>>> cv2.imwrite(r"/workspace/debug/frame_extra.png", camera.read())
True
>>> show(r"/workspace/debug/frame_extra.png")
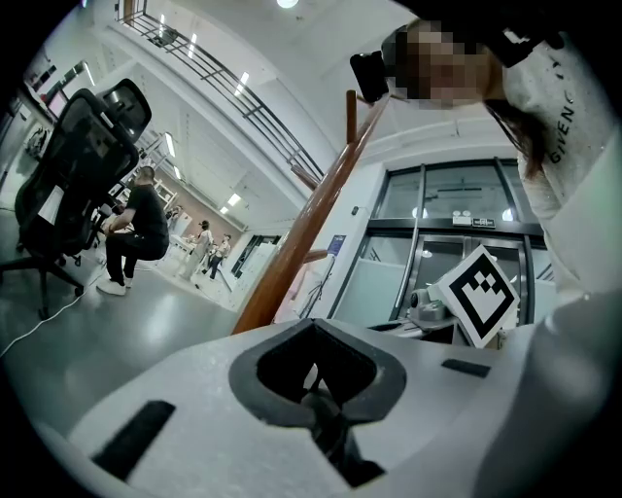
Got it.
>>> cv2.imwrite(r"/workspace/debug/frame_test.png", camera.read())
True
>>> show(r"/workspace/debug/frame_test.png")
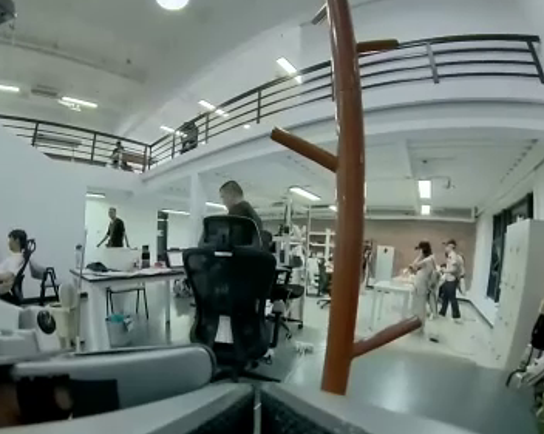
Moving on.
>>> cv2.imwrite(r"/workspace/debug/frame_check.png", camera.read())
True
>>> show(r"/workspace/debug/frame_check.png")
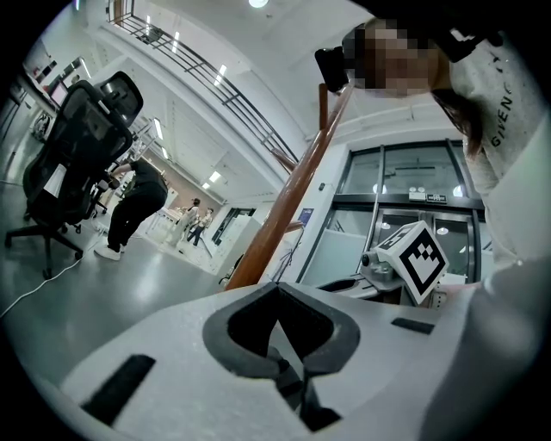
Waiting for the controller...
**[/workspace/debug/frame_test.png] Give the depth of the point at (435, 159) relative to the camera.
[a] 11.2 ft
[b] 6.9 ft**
a

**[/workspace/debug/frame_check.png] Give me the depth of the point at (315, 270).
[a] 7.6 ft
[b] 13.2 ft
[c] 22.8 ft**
a

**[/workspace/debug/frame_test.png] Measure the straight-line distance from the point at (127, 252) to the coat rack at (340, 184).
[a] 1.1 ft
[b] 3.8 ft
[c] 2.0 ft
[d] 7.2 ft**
d

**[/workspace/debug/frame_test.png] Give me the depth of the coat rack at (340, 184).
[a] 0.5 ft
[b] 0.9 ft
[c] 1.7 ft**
b

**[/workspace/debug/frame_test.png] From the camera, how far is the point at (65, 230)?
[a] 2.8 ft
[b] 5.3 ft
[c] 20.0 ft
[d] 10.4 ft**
d

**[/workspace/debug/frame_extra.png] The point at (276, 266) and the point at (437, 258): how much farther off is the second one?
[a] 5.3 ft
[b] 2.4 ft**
a

